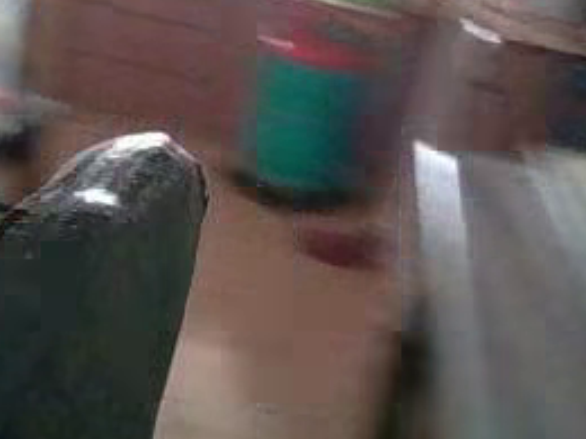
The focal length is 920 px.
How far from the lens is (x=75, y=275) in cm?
7.3

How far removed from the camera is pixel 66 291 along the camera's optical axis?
2.83 inches

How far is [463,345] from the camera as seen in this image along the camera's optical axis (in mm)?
347

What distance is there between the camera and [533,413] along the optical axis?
12.23 inches

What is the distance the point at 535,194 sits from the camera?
1.730 feet

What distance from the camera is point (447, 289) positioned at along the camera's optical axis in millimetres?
392

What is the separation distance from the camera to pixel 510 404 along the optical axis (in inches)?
12.32

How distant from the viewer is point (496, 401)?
12.34 inches

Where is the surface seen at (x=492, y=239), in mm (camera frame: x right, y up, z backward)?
(99, -10, -453)

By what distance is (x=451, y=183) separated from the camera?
1.713ft

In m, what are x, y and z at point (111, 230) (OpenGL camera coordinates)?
(-0.015, -0.001, -0.079)
